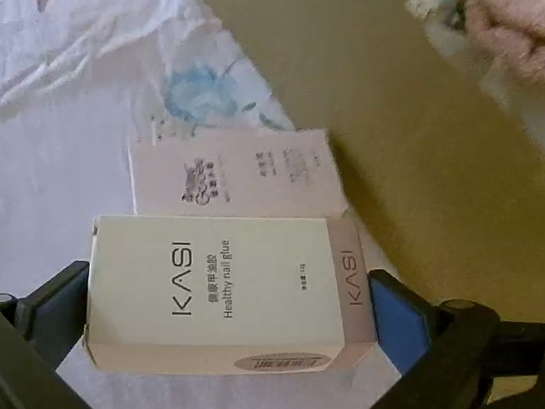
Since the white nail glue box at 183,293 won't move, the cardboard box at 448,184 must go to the left in the image to meet it.
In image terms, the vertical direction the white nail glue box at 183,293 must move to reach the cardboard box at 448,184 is up.
